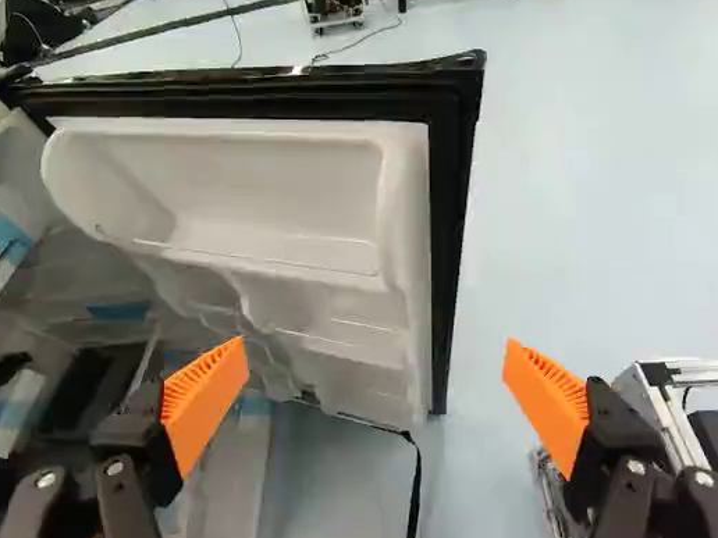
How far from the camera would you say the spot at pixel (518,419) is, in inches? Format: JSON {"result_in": 30.6}
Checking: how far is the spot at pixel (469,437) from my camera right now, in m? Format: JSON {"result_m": 0.773}
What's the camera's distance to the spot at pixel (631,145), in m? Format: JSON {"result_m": 1.363}
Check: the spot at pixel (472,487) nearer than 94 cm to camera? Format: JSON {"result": true}
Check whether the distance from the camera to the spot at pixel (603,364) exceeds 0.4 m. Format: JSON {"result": true}
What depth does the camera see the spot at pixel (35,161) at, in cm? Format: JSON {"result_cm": 39.7}
